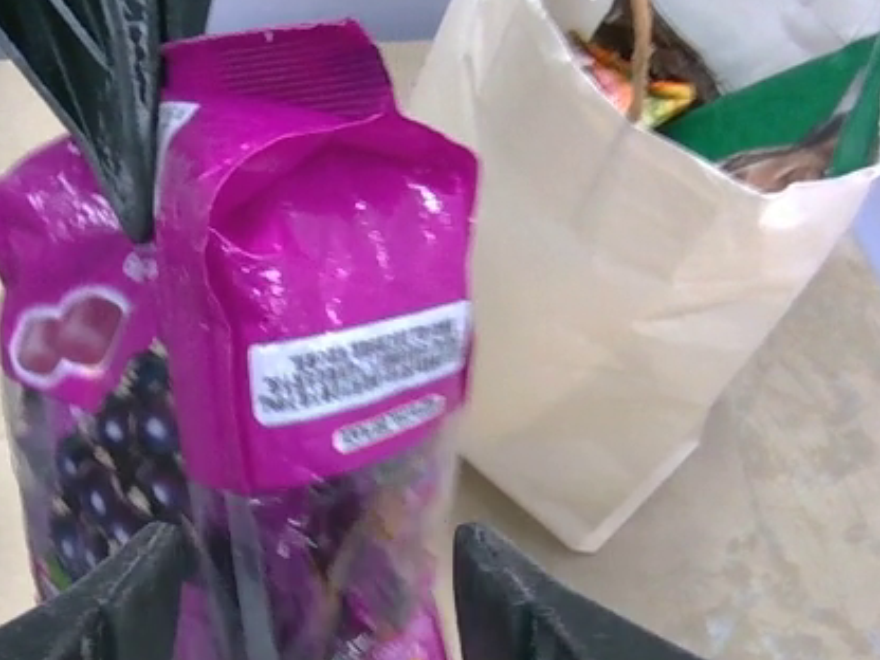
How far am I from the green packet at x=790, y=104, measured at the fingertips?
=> about 36.6 cm
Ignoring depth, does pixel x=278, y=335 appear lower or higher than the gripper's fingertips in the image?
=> higher
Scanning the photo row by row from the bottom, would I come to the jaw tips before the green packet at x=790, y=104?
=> yes
